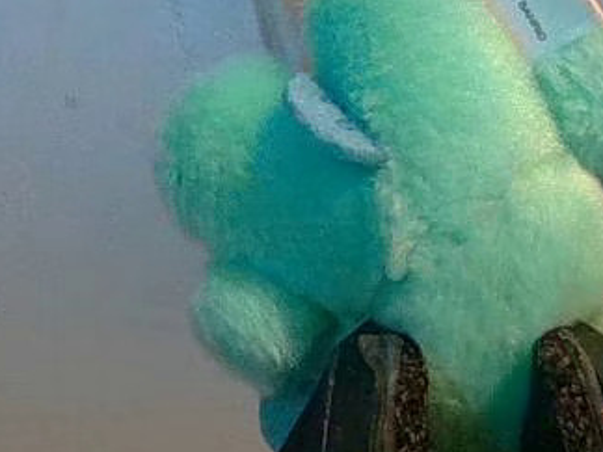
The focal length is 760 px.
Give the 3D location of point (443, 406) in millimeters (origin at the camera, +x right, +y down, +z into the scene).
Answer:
(18, 23, 93)

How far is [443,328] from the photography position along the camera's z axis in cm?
9.3

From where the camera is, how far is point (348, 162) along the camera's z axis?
10.2 centimetres

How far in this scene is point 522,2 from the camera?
0.117m

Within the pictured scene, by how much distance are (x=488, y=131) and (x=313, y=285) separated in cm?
3.3

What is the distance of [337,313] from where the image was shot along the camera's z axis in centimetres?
10.7

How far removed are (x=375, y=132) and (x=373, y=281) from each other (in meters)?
0.020

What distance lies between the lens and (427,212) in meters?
0.096

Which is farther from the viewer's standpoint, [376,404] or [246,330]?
[246,330]

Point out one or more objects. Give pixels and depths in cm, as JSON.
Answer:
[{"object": "plush keychain", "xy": [430, 207], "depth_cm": 9.6}]

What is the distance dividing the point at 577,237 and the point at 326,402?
40mm

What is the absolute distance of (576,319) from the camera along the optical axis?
94mm

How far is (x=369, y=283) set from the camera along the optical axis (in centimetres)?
10.1

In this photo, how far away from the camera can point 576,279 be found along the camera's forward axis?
0.094 metres

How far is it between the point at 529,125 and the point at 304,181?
32mm

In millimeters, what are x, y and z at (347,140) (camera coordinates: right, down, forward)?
(6, -11, 100)
